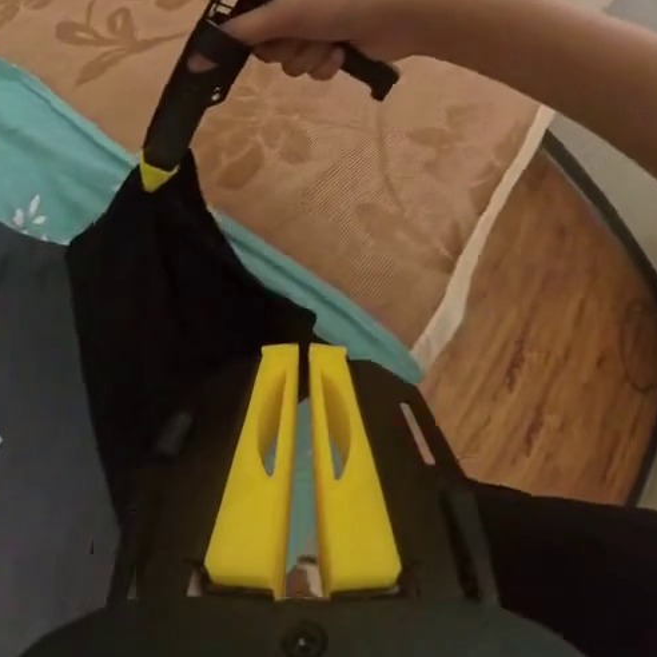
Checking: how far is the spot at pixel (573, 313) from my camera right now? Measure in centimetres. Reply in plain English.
The depth of the spot at pixel (573, 313) is 152.9 centimetres.
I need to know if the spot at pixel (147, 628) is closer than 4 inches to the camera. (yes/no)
Yes.
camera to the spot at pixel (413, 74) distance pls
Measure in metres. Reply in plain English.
The camera sees the spot at pixel (413, 74) at a depth of 0.550 metres.
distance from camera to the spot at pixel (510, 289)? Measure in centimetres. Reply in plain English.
Relative to the camera, the spot at pixel (510, 289) sits at a depth of 143.2 centimetres.
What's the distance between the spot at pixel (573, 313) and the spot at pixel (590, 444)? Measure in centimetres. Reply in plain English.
The spot at pixel (573, 313) and the spot at pixel (590, 444) sit about 60.5 centimetres from each other.
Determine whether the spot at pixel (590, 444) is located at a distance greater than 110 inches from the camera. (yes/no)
No.
